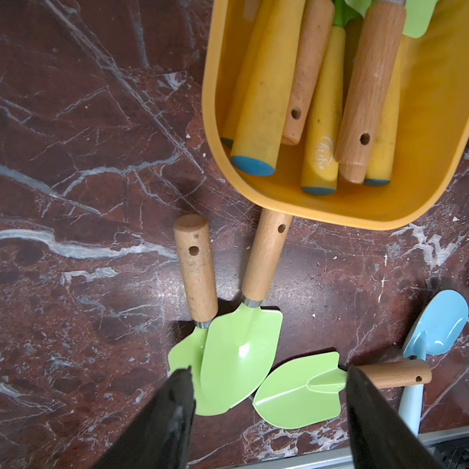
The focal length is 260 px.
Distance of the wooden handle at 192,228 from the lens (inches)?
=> 6.6 inches.
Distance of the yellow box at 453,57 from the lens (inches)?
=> 7.1 inches.
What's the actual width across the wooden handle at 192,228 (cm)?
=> 2.2 centimeters.
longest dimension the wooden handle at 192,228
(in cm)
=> 8.2 centimeters.
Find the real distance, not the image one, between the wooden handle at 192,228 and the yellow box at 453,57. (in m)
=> 0.207 meters.
